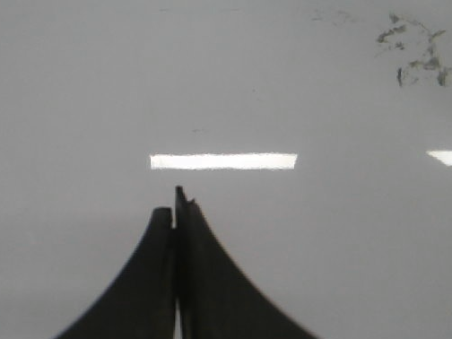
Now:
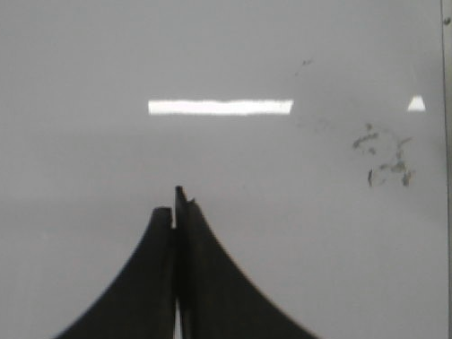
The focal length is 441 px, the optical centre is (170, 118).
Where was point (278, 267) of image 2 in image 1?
[296, 182]
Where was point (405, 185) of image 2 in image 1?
[442, 84]
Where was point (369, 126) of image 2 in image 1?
[395, 18]
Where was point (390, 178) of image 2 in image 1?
[423, 76]
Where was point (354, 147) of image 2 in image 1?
[379, 42]
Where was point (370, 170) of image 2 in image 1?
[400, 68]
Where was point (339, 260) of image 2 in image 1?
[369, 173]
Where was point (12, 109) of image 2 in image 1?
out of view
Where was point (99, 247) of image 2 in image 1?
[83, 159]
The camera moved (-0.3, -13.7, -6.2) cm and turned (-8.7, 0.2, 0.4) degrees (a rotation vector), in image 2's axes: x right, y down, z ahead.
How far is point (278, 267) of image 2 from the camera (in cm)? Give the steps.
Same point in image 1: (296, 182)
Lens distortion: small
With the camera's turn undone = (296, 182) rotated by (8.7, -0.2, -0.4) degrees = (293, 114)
Parallax in y = 114 - 267 = -153 px
Pixels from centre = 114 - 118 = -4 px
Depth = (focal length · move down - pixels from centre · move ahead) / parallax = (441 · (-13.7) - (-4) · (-6.2)) / (-153) = (-6041.7 - 24.8) / (-153) = -6066.5 / (-153) = 39.7 cm
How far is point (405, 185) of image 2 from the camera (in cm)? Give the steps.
Same point in image 1: (442, 84)
Lens distortion: small
With the camera's turn undone = (442, 84) rotated by (8.7, -0.2, -0.4) degrees = (446, 13)
Parallax in y = 13 - 185 = -172 px
Pixels from centre = 13 - 118 = -105 px
Depth = (focal length · move down - pixels from centre · move ahead) / parallax = (441 · (-13.7) - (-105) · (-6.2)) / (-172) = (-6041.7 - 651) / (-172) = -6692.7 / (-172) = 38.9 cm
